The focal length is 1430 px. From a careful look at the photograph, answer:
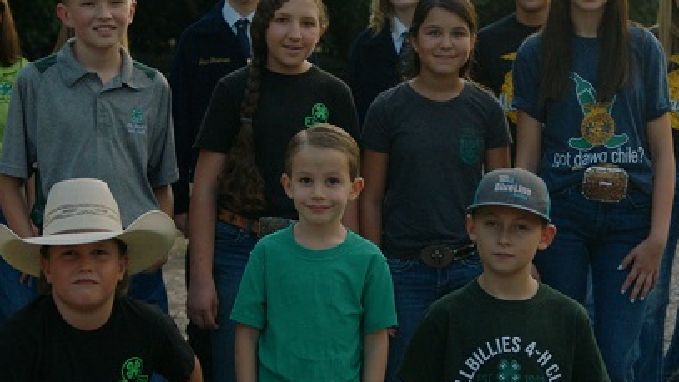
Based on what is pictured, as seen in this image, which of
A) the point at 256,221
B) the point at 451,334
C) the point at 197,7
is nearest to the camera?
the point at 451,334

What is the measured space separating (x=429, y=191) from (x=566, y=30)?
78cm

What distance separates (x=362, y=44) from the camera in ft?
20.5

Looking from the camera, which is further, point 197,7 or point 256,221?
point 197,7

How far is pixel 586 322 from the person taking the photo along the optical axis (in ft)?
13.9

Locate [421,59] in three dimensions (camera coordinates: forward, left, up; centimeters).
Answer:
(475, -27, 43)

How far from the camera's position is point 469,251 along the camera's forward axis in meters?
4.79

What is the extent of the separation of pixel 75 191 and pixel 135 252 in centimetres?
31

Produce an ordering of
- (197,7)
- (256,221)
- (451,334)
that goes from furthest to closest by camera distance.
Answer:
(197,7) > (256,221) > (451,334)

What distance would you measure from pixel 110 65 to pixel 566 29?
1.60 meters

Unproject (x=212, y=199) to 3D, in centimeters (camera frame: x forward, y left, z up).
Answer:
(490, 43, -3)

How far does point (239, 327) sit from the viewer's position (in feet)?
13.9

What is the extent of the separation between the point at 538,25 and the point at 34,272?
2.46 meters

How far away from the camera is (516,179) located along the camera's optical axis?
4.15m

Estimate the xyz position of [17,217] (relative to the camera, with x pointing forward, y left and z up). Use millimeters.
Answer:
(5141, 1137, -98)

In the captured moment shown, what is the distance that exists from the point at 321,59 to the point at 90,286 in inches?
1089

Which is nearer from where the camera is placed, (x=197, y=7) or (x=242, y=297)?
(x=242, y=297)

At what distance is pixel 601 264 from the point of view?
16.2 feet

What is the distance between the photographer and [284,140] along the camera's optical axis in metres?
4.89

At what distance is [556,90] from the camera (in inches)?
194

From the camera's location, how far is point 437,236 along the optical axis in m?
4.74

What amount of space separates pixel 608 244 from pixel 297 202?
128cm
